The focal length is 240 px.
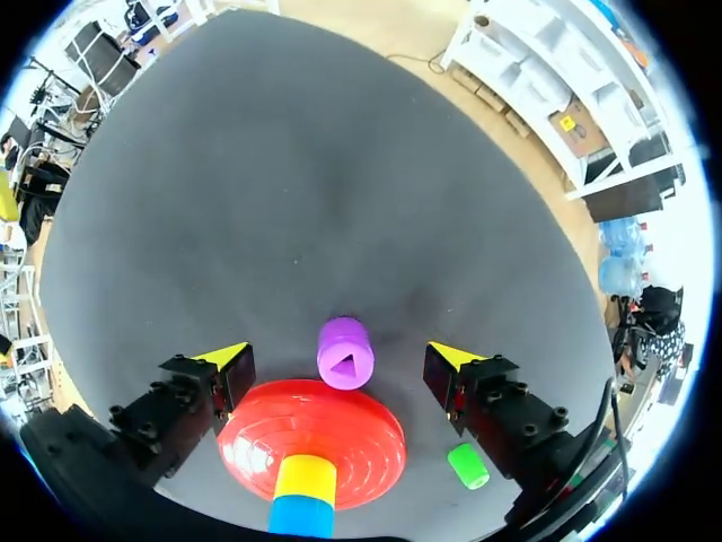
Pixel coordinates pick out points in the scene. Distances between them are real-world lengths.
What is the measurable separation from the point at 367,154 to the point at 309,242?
3.25 inches

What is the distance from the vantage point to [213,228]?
0.167 metres

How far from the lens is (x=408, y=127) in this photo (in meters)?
0.176

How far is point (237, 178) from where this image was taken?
0.553ft

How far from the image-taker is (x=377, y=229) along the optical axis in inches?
6.76

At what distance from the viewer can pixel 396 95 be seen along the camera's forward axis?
0.581 feet

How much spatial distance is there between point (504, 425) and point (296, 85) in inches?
10.32

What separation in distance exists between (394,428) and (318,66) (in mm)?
335

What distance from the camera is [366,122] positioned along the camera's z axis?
17.5 cm

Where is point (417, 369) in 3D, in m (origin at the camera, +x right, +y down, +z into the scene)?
(0.056, 0.084, 0.170)

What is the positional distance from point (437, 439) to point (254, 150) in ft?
1.001

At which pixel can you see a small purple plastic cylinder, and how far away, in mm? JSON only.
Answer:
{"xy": [343, 352], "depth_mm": 117}

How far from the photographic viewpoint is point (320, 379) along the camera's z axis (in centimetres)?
16.6

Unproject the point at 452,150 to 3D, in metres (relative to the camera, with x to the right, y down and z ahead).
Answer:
(0.092, -0.098, 0.177)

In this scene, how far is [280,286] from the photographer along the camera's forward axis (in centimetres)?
16.8
